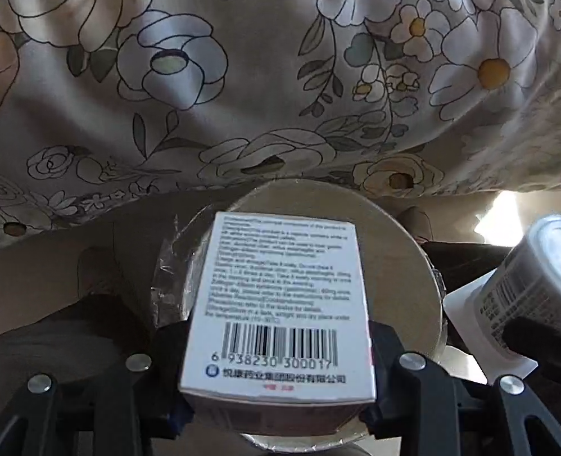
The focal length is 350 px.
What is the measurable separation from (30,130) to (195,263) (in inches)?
6.90

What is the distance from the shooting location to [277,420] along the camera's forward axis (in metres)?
0.073

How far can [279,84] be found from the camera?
145mm

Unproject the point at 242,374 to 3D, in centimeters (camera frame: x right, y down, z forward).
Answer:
(-0.8, 3.1, 6.8)

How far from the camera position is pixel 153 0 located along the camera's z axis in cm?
10.3

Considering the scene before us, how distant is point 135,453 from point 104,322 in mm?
314

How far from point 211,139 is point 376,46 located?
0.093 meters

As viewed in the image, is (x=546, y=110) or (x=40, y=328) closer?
(x=546, y=110)

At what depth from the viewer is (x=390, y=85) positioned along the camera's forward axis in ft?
0.513

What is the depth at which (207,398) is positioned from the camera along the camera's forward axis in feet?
0.213

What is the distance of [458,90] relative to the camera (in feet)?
0.528

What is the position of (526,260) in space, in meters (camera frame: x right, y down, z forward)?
(0.097, 0.014, 0.110)

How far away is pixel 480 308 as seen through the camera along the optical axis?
5.63 inches

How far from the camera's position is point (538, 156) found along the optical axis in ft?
0.950

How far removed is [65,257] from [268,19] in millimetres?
539

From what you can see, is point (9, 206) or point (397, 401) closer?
point (397, 401)

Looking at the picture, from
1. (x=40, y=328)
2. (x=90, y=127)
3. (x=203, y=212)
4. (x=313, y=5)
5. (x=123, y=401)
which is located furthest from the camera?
(x=203, y=212)

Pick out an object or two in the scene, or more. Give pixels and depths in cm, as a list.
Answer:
- floral bed (219, 36): 12.2 cm
- round paper bin (410, 289): 34.4 cm
- medicine box (281, 311): 8.0 cm
